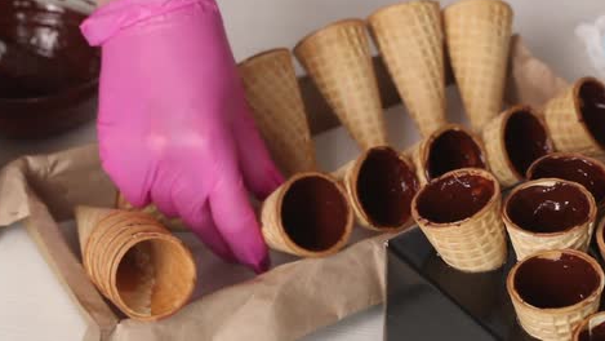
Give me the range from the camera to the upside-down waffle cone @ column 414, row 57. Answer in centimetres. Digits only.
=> 105.9
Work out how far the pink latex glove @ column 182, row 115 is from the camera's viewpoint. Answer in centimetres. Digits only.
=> 94.3
